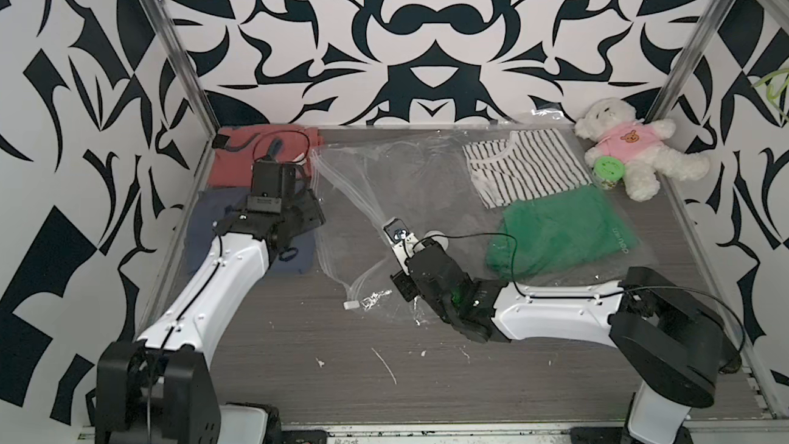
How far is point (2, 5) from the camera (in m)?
0.63
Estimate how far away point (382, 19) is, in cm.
102.3
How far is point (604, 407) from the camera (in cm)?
80.7
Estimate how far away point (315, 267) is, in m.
0.96
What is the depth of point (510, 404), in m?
0.81
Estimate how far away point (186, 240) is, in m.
0.96
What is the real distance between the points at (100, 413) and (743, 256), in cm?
108.6
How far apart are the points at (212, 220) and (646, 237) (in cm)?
94.7
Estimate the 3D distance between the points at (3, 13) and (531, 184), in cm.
98.8
